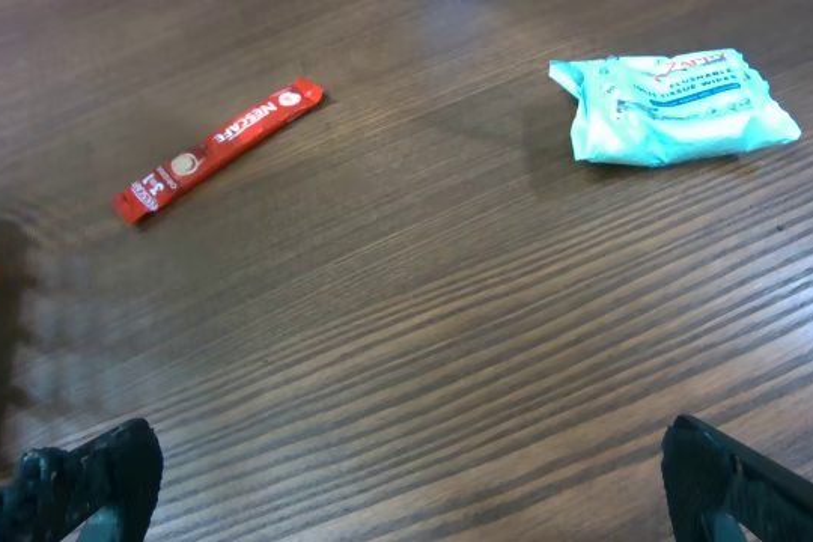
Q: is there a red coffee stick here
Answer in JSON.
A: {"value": true}
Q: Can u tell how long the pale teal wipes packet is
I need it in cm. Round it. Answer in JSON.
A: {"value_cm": 11}
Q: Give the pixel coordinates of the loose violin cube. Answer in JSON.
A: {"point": null}
